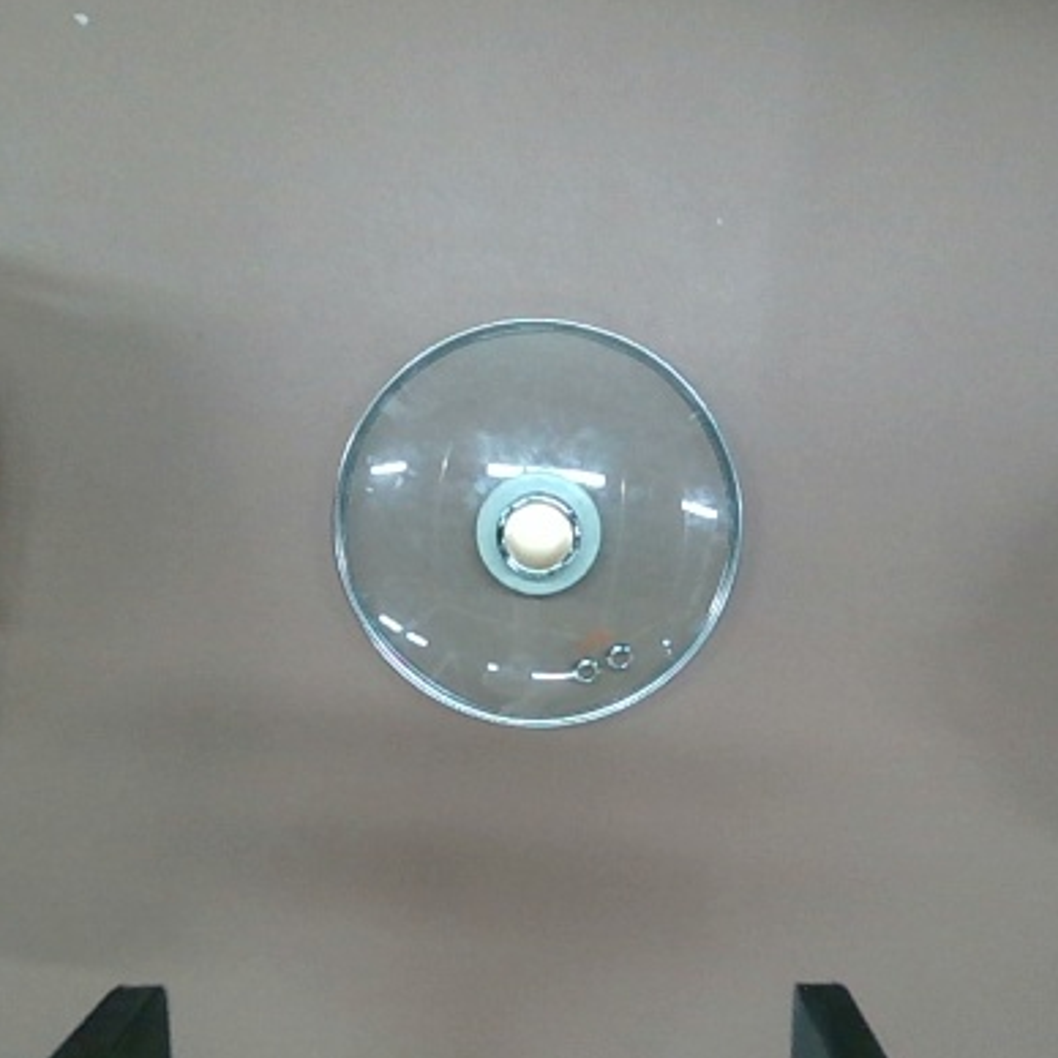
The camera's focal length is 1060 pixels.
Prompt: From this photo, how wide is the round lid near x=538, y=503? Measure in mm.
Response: 238 mm

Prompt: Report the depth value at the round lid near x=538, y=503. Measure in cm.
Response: 61.0 cm

